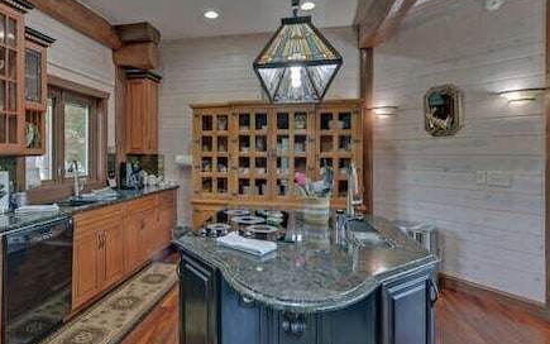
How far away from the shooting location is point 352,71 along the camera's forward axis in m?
5.41

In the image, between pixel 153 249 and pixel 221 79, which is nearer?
pixel 153 249

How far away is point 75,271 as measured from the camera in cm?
301

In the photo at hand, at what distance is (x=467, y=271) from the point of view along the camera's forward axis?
4.26 m

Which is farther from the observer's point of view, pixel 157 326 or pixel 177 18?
pixel 177 18

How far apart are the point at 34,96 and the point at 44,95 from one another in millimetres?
99

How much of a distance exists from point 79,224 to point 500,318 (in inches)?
149

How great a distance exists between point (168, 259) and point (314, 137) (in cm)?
256

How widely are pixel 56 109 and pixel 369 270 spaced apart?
3817 mm

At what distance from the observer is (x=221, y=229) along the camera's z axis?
7.49ft

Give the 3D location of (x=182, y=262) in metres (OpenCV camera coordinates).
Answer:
(-0.52, 0.50, 2.03)

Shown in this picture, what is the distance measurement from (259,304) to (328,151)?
12.3 feet

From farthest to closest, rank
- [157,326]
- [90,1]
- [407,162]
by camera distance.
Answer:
[407,162] → [90,1] → [157,326]

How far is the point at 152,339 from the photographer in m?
2.84

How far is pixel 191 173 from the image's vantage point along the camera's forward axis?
18.2 ft

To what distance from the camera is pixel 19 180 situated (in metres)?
3.18

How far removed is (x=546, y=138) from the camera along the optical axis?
3.68m

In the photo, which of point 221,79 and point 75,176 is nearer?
point 75,176

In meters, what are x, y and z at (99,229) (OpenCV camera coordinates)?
(-1.68, 0.55, 3.40)

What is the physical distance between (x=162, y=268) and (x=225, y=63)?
3063mm

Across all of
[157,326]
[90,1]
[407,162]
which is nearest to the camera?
[157,326]

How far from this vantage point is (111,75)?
4825 mm

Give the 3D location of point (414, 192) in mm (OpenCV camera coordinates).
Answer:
(1617, 253, 4763)
